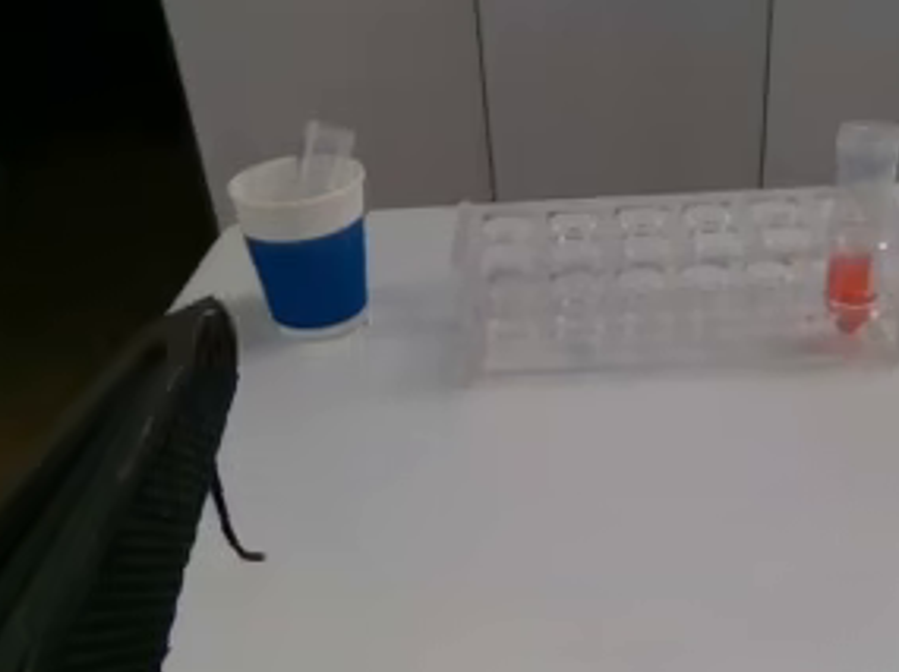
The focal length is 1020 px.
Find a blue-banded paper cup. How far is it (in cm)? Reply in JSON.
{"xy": [304, 225], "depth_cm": 56.2}
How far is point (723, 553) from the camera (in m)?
0.428
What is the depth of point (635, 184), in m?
1.516
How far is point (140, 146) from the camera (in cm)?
326.5
